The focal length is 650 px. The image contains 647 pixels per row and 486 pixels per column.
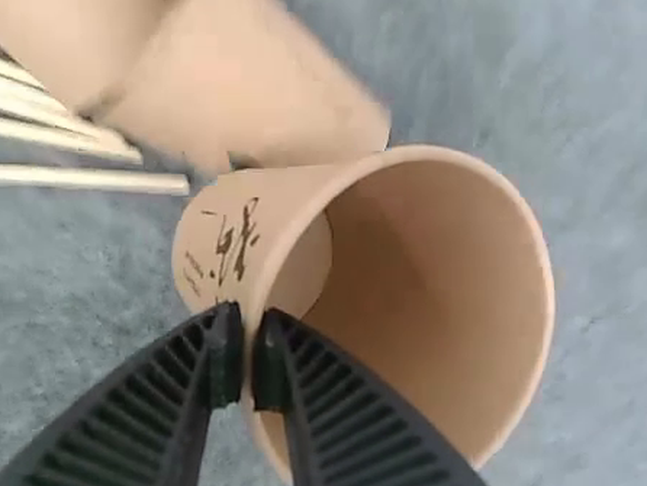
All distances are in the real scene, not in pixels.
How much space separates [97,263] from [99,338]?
3.0cm

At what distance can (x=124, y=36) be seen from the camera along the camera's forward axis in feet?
0.667

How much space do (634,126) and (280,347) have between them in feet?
1.004

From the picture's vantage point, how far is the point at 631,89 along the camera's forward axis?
35.4cm

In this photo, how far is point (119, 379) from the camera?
0.102m

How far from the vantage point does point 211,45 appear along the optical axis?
0.202 metres

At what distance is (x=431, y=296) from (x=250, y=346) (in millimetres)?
90

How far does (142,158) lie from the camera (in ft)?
0.849

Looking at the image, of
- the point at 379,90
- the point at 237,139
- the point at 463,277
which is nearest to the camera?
the point at 463,277

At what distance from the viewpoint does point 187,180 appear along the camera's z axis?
26.5cm

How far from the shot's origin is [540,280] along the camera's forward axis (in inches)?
6.66

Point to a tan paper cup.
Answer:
(404, 280)

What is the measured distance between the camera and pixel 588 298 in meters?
0.351

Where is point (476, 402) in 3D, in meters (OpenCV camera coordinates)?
(0.041, 0.042, 0.177)

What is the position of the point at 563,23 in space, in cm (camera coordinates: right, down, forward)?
(12.2, -11.2, 33.5)

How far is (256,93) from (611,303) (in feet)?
0.785

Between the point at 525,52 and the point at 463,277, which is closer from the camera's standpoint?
the point at 463,277

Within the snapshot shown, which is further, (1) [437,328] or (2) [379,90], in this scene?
(2) [379,90]
